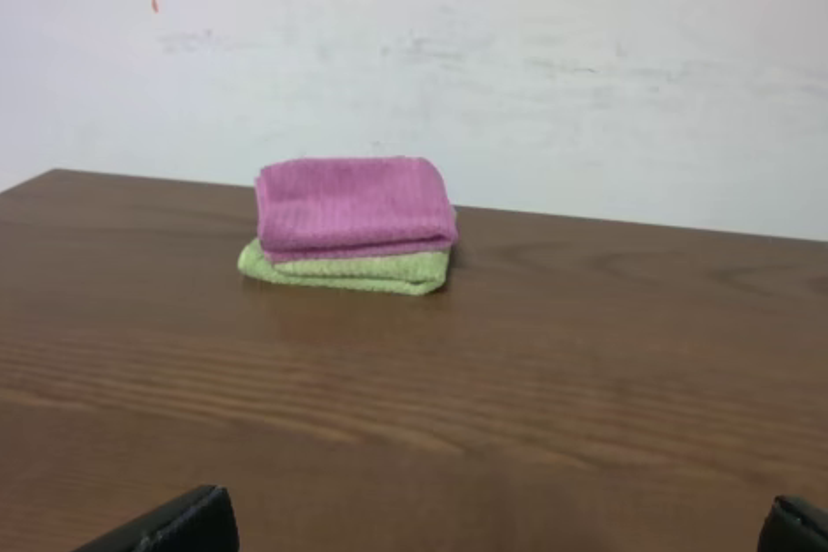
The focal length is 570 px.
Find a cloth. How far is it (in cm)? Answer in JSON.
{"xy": [346, 208], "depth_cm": 46.7}
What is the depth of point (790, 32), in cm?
53.9
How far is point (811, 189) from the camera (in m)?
0.603
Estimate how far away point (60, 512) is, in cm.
27.7
